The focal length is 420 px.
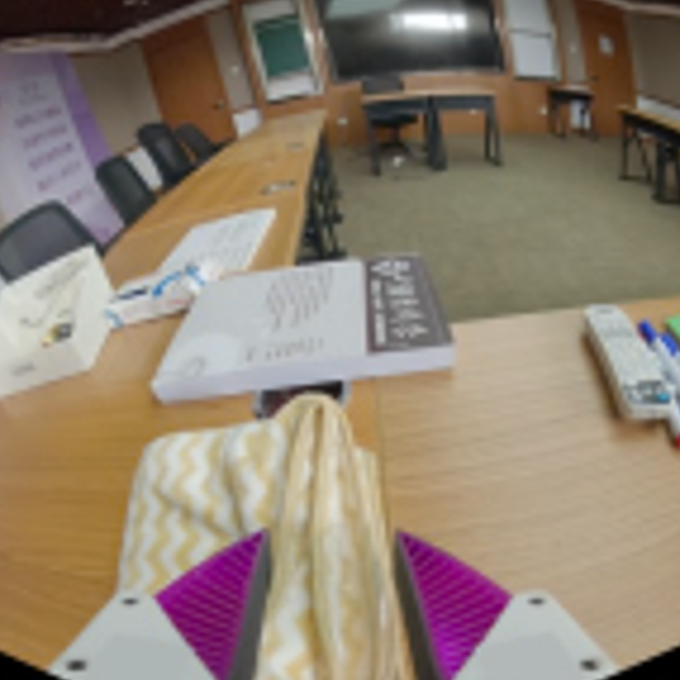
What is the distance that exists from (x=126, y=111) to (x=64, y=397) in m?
5.199

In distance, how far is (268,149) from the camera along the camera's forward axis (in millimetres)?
1543

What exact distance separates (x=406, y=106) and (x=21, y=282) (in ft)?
11.506

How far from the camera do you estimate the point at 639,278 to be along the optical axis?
172.0 centimetres

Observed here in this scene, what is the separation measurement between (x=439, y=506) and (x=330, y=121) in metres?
5.444

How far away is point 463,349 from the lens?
0.371m

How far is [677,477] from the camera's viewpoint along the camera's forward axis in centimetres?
21.3

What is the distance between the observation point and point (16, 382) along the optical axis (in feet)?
1.518

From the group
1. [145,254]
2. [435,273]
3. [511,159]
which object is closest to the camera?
[145,254]

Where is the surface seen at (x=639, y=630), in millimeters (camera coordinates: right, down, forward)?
(177, 161, 143)

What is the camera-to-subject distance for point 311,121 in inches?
84.59

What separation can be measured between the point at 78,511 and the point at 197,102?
18.894 ft

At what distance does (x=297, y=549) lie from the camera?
16.8 cm

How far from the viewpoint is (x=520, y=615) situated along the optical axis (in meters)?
0.080

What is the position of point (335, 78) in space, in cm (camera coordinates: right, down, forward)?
(-4.5, -331.5, 448.4)

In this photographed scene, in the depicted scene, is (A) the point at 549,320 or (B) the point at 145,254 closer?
(A) the point at 549,320

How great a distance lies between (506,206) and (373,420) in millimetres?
2712

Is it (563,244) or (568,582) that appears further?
(563,244)

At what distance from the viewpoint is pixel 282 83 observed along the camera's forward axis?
4.513 metres

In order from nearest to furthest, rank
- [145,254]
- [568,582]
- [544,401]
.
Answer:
1. [568,582]
2. [544,401]
3. [145,254]

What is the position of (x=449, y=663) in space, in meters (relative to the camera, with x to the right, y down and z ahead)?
(0.024, 0.069, 0.067)

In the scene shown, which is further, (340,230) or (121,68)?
(121,68)

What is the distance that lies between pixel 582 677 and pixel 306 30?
564.3cm
